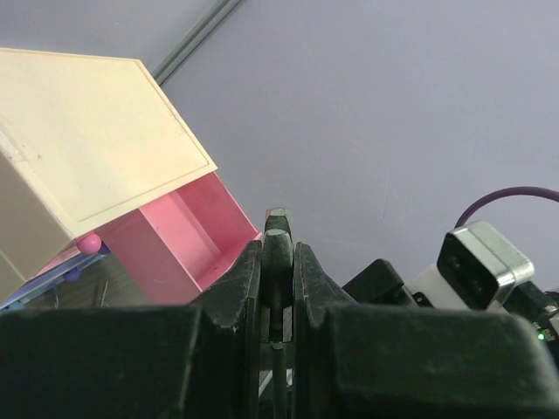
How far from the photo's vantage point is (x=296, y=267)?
0.369ft

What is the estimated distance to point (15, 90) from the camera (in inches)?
10.73

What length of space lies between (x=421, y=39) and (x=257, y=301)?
722mm

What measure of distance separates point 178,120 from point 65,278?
0.804ft

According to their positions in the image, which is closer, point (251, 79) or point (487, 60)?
point (487, 60)

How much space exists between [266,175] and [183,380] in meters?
0.820

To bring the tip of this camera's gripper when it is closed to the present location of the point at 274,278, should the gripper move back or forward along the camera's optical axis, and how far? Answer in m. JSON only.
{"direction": "back", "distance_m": 0.037}

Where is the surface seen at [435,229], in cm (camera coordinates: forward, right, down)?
(72.9, 33.2, 3.8)

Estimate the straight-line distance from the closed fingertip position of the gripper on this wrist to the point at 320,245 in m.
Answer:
0.697

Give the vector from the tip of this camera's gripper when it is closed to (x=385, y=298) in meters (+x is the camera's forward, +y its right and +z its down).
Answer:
(0.076, 0.072, 0.041)

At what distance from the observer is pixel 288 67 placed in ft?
2.521

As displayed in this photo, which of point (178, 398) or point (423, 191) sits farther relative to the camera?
point (423, 191)

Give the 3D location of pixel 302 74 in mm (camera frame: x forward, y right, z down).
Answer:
(760, 51, -304)

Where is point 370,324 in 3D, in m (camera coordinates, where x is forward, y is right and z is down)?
(0.034, 0.009, 0.011)

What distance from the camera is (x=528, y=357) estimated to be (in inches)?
1.25

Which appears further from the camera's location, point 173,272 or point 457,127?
point 457,127

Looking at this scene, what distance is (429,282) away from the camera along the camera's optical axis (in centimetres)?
23.1

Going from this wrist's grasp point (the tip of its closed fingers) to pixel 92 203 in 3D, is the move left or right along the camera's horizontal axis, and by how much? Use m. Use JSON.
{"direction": "left", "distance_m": 0.150}

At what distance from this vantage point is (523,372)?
0.102 ft

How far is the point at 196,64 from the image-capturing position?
2.798 feet

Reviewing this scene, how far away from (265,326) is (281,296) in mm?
11

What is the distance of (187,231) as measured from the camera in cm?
45.7

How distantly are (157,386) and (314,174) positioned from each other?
2.568 feet

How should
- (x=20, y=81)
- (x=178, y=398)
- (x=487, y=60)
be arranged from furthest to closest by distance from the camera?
1. (x=487, y=60)
2. (x=20, y=81)
3. (x=178, y=398)

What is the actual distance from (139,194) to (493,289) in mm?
289

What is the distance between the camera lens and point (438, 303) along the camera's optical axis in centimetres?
22.3

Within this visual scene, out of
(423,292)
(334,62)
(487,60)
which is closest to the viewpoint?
(423,292)
